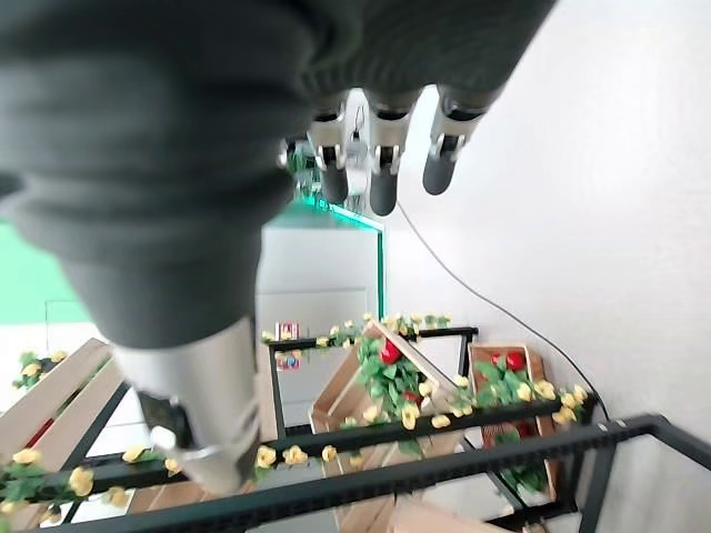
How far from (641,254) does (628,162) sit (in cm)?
21.6

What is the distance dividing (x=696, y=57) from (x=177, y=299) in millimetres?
1065

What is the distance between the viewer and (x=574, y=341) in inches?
38.00

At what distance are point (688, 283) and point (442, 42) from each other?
0.954m

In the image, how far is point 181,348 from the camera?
2.70 inches

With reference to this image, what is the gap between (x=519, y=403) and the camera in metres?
0.863

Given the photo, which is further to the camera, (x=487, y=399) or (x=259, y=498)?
(x=487, y=399)

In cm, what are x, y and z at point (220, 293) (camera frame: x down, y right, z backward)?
(0.2, -2.3, -6.7)

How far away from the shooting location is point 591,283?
2.999 feet

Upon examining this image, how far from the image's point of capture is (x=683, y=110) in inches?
27.80

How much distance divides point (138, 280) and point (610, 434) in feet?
3.083

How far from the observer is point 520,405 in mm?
855

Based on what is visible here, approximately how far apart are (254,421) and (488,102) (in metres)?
0.117

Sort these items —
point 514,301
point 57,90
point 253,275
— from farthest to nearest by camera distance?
1. point 514,301
2. point 253,275
3. point 57,90

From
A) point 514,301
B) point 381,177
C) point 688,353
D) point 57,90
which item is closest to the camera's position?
point 57,90

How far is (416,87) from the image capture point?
0.089 meters

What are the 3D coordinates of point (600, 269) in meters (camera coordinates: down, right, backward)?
(-0.038, 0.663, -0.889)

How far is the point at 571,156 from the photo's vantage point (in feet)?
3.092

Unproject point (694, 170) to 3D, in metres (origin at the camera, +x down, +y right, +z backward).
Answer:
(-0.229, 0.717, -0.696)

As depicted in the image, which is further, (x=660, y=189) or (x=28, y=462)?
(x=660, y=189)

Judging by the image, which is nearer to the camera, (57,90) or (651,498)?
(57,90)

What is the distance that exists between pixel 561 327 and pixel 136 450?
3.565 ft

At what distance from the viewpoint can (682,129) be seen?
710 mm
